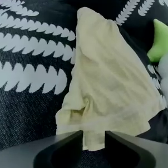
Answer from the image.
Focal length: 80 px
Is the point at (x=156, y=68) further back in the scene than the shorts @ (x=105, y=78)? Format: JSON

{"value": true}

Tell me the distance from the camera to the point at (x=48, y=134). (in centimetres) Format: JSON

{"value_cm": 9.4}

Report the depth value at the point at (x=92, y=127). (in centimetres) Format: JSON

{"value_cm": 11.2}

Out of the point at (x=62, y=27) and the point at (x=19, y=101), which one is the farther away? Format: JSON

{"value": "point at (x=62, y=27)"}

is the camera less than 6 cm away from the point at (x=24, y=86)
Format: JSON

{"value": false}

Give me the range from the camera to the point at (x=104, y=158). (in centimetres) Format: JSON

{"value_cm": 11.0}

